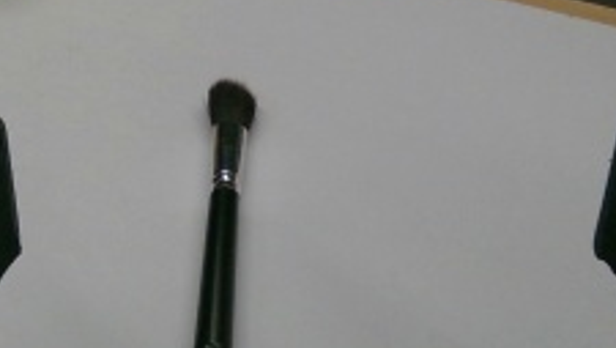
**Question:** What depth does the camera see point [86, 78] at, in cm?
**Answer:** 30.9 centimeters

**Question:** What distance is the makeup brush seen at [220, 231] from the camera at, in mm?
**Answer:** 212 millimeters

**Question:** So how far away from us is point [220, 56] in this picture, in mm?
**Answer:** 338 millimeters

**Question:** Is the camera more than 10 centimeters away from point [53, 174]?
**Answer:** Yep

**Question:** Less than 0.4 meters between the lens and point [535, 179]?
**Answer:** Yep

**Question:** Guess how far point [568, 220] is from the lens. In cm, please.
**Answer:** 24.9 centimeters

